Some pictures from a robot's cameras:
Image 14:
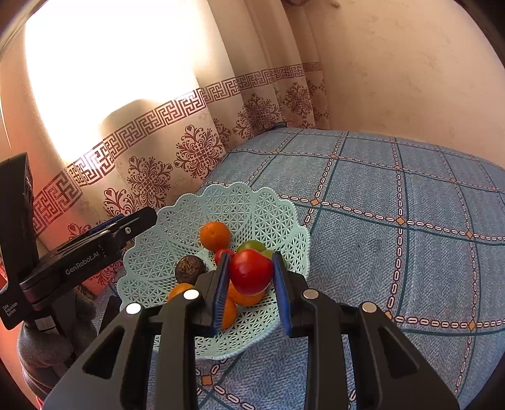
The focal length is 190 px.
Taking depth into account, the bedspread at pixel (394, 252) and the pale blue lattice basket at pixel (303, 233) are 12.0 cm apart.
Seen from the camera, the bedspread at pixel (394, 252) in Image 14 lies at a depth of 17.4 cm.
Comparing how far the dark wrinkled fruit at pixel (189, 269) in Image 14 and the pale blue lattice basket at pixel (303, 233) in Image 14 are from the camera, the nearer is the pale blue lattice basket.
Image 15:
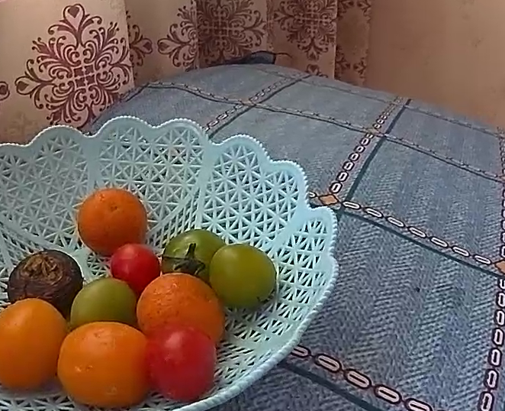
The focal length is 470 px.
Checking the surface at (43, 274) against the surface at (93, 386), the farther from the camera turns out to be the surface at (43, 274).
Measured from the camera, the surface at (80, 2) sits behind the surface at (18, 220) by 14.8 cm.
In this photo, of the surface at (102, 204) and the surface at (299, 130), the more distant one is the surface at (299, 130).
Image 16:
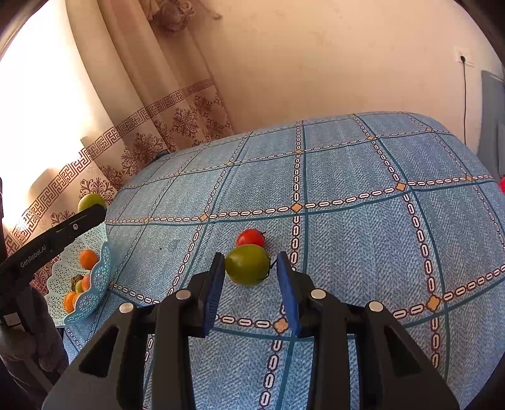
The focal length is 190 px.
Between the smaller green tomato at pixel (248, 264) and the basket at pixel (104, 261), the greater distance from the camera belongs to the basket.
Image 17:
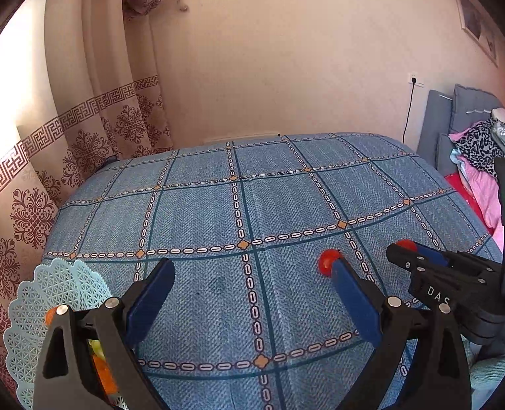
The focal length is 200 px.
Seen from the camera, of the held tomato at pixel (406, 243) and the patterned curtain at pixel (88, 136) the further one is the patterned curtain.
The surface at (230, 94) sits 88.6 cm from the camera.
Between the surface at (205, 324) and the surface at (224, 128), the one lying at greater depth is the surface at (224, 128).
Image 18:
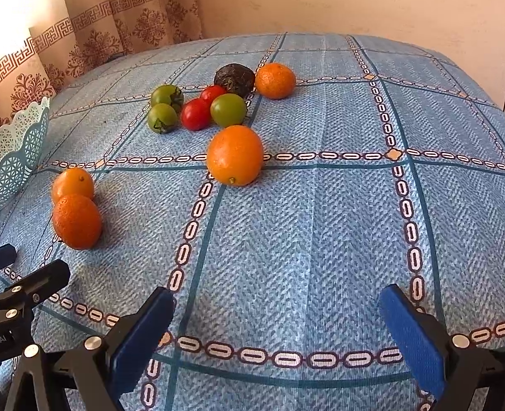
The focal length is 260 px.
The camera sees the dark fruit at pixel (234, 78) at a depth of 22.0 cm.
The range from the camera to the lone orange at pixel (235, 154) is 14.7 cm.
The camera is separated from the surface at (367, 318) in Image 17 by 6.7 cm.
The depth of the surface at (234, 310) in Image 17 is 17.0 cm.
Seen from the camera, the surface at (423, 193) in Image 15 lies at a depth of 33.1 cm.
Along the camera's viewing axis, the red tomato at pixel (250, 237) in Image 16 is 18.1 cm out.
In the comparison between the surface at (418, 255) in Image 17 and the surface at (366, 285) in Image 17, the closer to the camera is the surface at (366, 285) in Image 17.
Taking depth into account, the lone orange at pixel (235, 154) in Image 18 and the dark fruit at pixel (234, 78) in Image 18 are 11.6 cm apart.
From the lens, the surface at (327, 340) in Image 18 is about 9.7 cm away.
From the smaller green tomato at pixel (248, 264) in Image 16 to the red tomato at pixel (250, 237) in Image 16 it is 7.1 cm.
